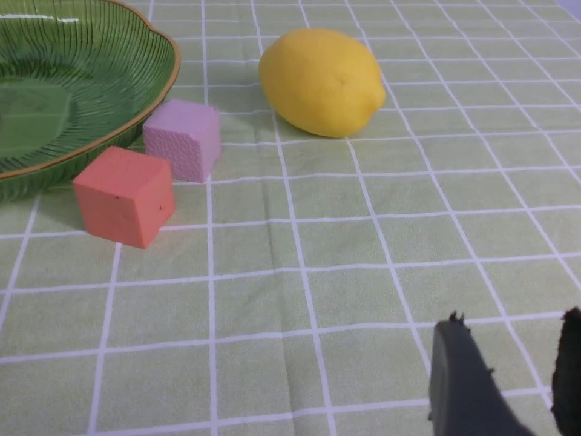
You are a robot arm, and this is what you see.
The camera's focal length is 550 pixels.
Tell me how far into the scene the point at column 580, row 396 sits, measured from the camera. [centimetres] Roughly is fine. 11 centimetres
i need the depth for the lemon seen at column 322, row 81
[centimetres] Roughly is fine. 35 centimetres
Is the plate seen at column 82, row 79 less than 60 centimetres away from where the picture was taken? yes
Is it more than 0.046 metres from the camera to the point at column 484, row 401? yes
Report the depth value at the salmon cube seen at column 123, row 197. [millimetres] 275 millimetres
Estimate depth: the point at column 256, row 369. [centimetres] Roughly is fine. 25 centimetres
